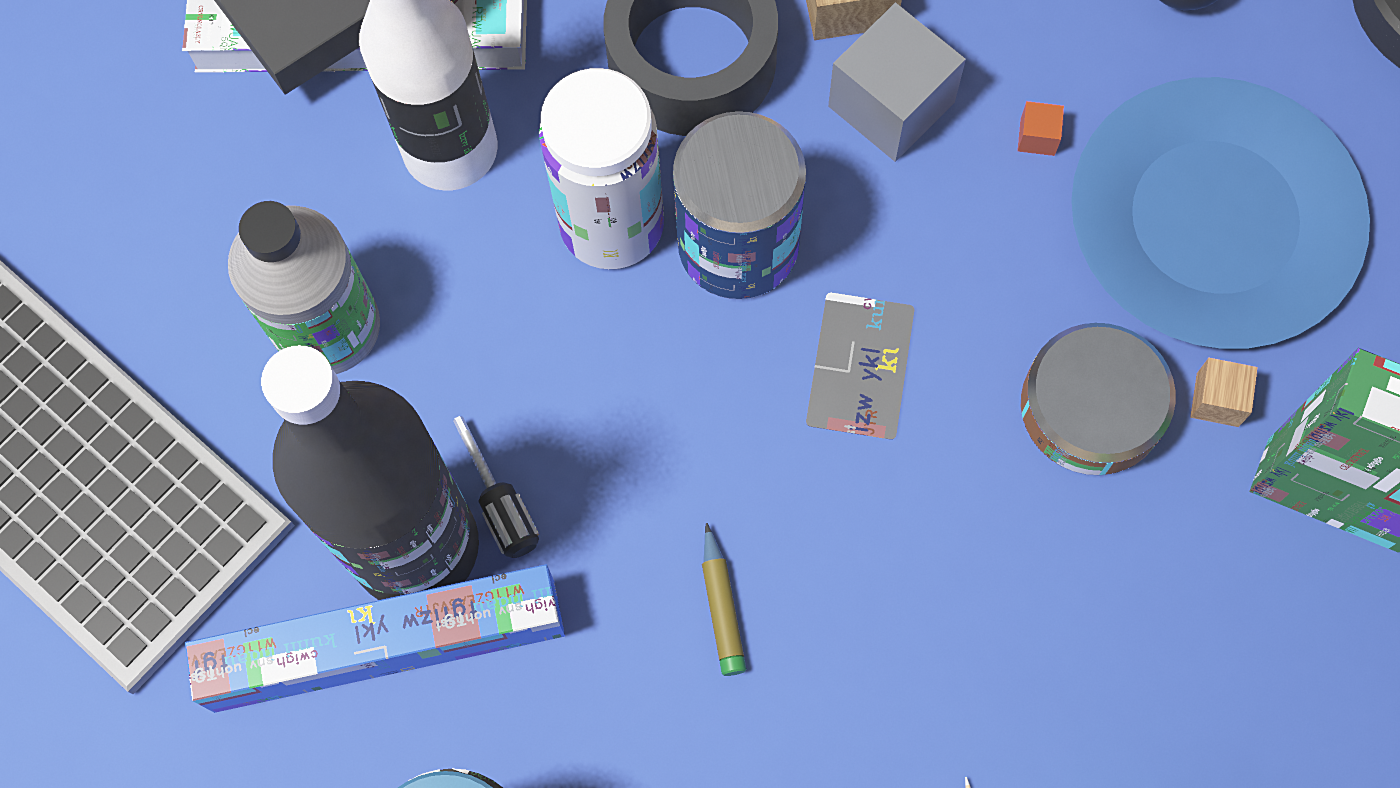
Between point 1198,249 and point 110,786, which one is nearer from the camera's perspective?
point 110,786

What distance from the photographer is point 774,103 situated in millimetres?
1139

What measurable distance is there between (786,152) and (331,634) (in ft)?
1.199

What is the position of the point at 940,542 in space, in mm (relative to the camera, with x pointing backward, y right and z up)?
(-1050, 139, -86)

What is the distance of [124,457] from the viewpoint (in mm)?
1055

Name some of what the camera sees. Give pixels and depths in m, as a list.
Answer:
- can (1097, 398): 1.039 m
- screwdriver (501, 505): 1.037 m

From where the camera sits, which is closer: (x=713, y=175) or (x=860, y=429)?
(x=713, y=175)

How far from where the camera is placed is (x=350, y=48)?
3.666ft

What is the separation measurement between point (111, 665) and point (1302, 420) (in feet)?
2.211

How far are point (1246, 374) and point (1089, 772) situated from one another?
0.810 feet

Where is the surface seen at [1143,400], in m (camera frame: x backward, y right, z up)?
(-1.038, 0.254, -0.004)

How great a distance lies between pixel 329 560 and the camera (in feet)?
3.450

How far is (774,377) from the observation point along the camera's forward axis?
1.083m

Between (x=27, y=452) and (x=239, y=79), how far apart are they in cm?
27.1

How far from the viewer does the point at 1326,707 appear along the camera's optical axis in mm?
1017

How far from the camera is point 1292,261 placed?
1096 mm

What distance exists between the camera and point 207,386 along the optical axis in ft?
3.563
